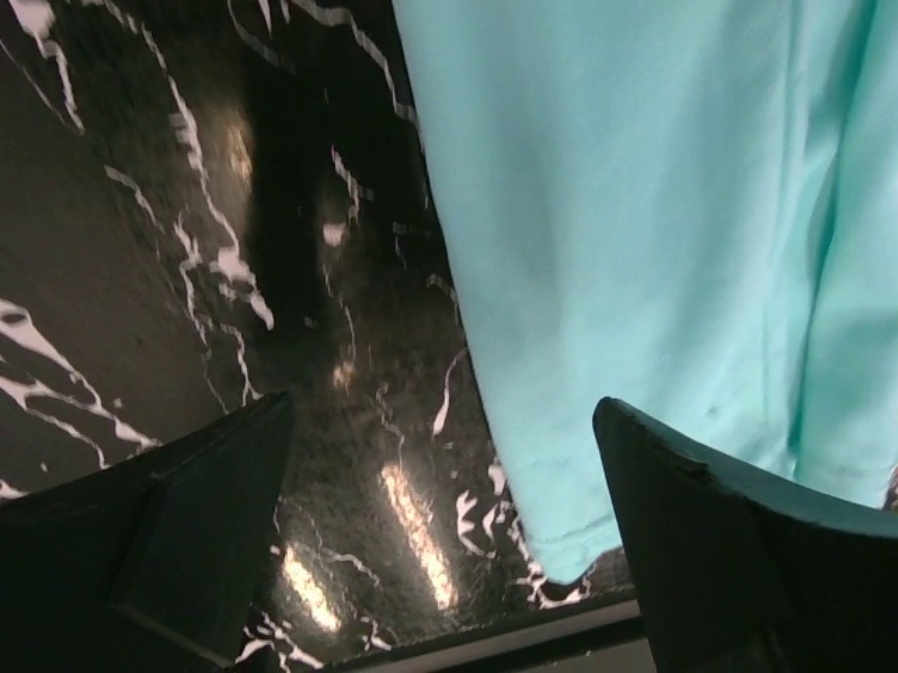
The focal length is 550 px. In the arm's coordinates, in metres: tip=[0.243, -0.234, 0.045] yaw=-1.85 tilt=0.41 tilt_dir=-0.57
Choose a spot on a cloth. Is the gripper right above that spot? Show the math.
Cloth: at (665, 175)
Spot straight below the gripper: (432, 353)
Error right in the picture ≈ 0.063 m
Error up in the picture ≈ 0.059 m
Picture right, in the arm's axes = (cos(yaw), sin(yaw)) = (cos(-1.85), sin(-1.85)) = (-0.276, -0.961)
Picture up, in the arm's axes = (-sin(yaw), cos(yaw)) = (0.961, -0.276)
Move = error right × picture right + error up × picture up = 0.063 × (-0.276, -0.961) + 0.059 × (0.961, -0.276) = (0.039, -0.077) m
Goal = tip + move = (0.243, -0.234) + (0.039, -0.077) = (0.282, -0.311) m
Distance to move = √(0.039² + (-0.077)²) = 0.086 m
Lined up (within 0.02 m)? 0.086 ≥ 0.02, so no
